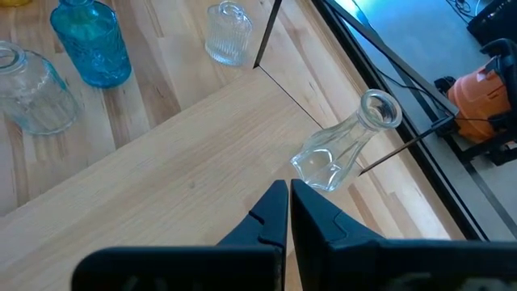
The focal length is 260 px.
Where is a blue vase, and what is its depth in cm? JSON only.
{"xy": [83, 19], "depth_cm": 27.4}
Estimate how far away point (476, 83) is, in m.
1.50
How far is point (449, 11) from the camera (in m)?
2.44
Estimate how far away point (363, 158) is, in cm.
39.6
